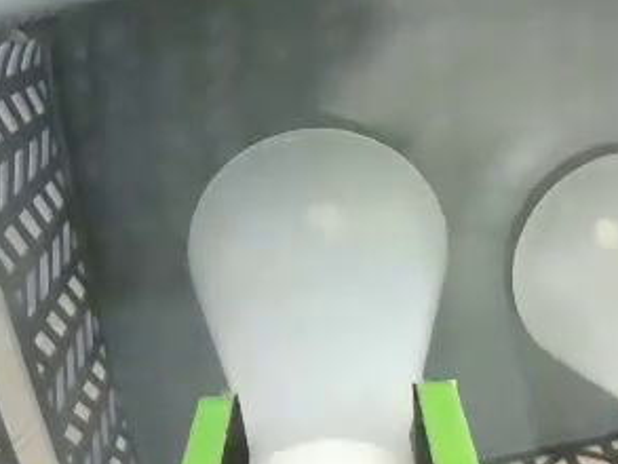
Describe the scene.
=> A gripper with bright green fingers is over a grey container with slotted, basket-like sides. A whitish, rounded, tapering object sits between the fingers, and a similar one is partly visible at the right edge. The surface beneath them is plain grey-green.
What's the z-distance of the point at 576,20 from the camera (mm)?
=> ~240 mm
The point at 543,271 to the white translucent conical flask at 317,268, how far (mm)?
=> ~99 mm
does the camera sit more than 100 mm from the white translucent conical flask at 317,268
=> Yes
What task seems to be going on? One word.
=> Grasping
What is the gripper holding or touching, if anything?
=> It appears to have its fingers around the narrow end of a whitish, rounded, tapering object.
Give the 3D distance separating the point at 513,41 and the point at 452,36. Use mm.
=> ~21 mm
